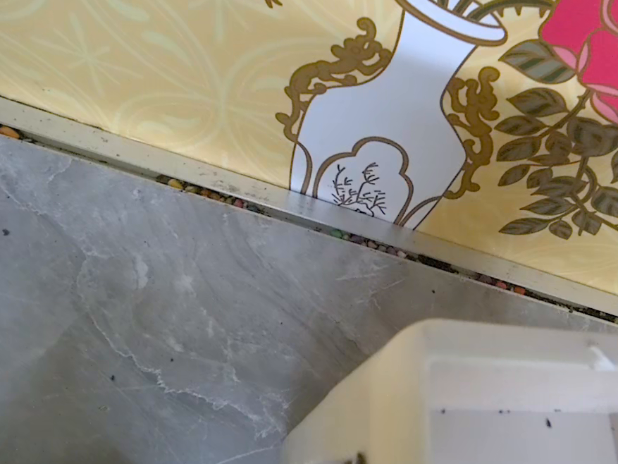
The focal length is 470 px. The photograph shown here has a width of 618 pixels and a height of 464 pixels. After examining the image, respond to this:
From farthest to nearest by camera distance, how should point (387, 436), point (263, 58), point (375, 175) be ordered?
point (375, 175) → point (263, 58) → point (387, 436)

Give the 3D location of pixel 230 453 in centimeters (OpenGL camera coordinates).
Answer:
(-5.1, -14.2, -33.0)

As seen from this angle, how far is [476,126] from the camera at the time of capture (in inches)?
12.16

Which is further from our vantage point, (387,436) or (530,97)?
(530,97)

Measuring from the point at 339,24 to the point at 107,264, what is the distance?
0.230 m

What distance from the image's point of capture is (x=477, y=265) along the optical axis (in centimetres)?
41.5

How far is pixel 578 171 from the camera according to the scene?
314 mm

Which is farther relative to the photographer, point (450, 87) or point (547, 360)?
point (450, 87)

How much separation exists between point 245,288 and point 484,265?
0.213 metres

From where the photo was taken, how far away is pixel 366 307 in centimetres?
38.3

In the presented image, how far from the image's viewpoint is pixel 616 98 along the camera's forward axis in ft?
0.847

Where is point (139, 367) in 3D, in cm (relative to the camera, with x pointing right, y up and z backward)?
(-11.2, -8.8, -34.7)

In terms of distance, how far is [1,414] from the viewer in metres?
0.328

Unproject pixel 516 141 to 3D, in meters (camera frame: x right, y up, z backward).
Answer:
(0.144, 0.059, -0.309)

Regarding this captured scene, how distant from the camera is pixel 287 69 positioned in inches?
12.56

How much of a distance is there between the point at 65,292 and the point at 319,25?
0.797ft

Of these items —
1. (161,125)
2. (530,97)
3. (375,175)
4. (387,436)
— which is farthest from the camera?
(161,125)

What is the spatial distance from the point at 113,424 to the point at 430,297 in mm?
247

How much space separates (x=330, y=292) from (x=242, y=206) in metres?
0.104

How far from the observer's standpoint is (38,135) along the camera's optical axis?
1.381ft

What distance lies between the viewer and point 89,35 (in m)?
0.347

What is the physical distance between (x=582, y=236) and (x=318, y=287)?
0.229m

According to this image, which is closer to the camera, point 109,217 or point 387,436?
point 387,436
